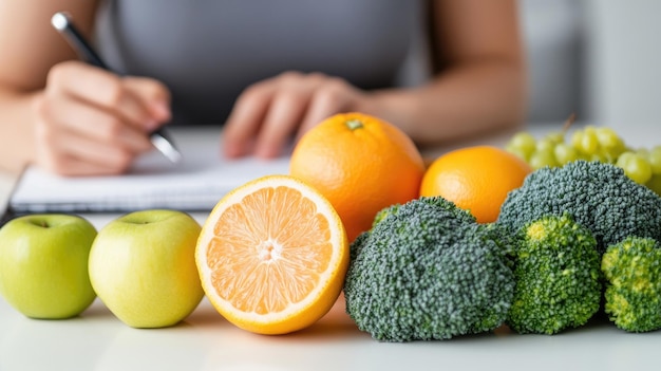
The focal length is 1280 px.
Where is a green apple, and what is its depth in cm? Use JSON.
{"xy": [148, 267], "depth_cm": 63.5}
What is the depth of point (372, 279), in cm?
61.9
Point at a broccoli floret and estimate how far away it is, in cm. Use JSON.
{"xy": [427, 275], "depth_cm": 61.0}
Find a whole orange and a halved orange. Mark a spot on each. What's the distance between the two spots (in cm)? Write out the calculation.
Whole orange: at (358, 166), depth ≈ 69.7 cm
Halved orange: at (274, 256), depth ≈ 63.8 cm
Difference across the image ≈ 6.3 cm
Depth difference = 69.7 - 63.8 = 5.9 cm
Total distance = sqrt(difference across the image^2 + depth difference^2) = sqrt(6.3^2 + 5.9^2) = 8.6 cm
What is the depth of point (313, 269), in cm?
63.1
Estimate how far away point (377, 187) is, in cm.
70.1
